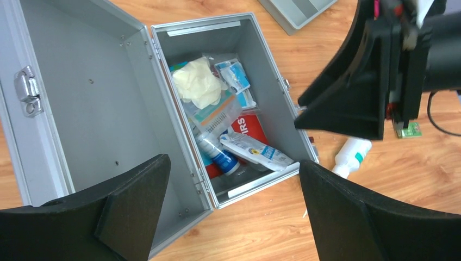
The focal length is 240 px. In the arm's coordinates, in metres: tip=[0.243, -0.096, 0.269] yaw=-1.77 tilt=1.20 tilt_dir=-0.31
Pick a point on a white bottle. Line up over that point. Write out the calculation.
White bottle: pixel (349, 157)
Where the gripper would land: (202, 182)
Error right in the picture ≈ 0.286 m
Error up in the picture ≈ 0.065 m
Picture right, in the arm's axes = (cos(yaw), sin(yaw)) = (cos(-1.77), sin(-1.77)) = (-0.198, -0.980)
Picture up, in the arm's axes = (-sin(yaw), cos(yaw)) = (0.980, -0.198)
Move = error right * picture right + error up * picture up = 0.286 * (-0.198, -0.980) + 0.065 * (0.980, -0.198) = (0.007, -0.293) m
New position = tip + move = (0.243, -0.096) + (0.007, -0.293) = (0.250, -0.389) m
Length of the move = sqrt(0.007^2 + (-0.293)^2) = 0.293 m
Lined up to begin with (within 0.02 m)? 0.293 >= 0.02, so no
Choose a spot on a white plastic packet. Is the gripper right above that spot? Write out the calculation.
White plastic packet: pixel (241, 144)
Where the gripper would land: (202, 182)
Error right in the picture ≈ 0.060 m
Error up in the picture ≈ 0.063 m
Picture right, in the arm's axes = (cos(yaw), sin(yaw)) = (cos(-1.77), sin(-1.77)) = (-0.198, -0.980)
Picture up, in the arm's axes = (-sin(yaw), cos(yaw)) = (0.980, -0.198)
Move = error right * picture right + error up * picture up = 0.060 * (-0.198, -0.980) + 0.063 * (0.980, -0.198) = (0.050, -0.071) m
New position = tip + move = (0.243, -0.096) + (0.050, -0.071) = (0.293, -0.167) m
Length of the move = sqrt(0.050^2 + (-0.071)^2) = 0.087 m
Lined up (within 0.02 m)? 0.087 >= 0.02, so no
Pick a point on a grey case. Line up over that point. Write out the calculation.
Grey case: pixel (93, 116)
Where the gripper would land: (202, 182)
Error right in the picture ≈ -0.112 m
Error up in the picture ≈ 0.051 m
Picture right, in the arm's axes = (cos(yaw), sin(yaw)) = (cos(-1.77), sin(-1.77)) = (-0.198, -0.980)
Picture up, in the arm's axes = (-sin(yaw), cos(yaw)) = (0.980, -0.198)
Move = error right * picture right + error up * picture up = -0.112 * (-0.198, -0.980) + 0.051 * (0.980, -0.198) = (0.072, 0.100) m
New position = tip + move = (0.243, -0.096) + (0.072, 0.100) = (0.315, 0.004) m
Length of the move = sqrt(0.072^2 + 0.100^2) = 0.123 m
Lined up to begin with (within 0.02 m)? 0.123 >= 0.02, so no
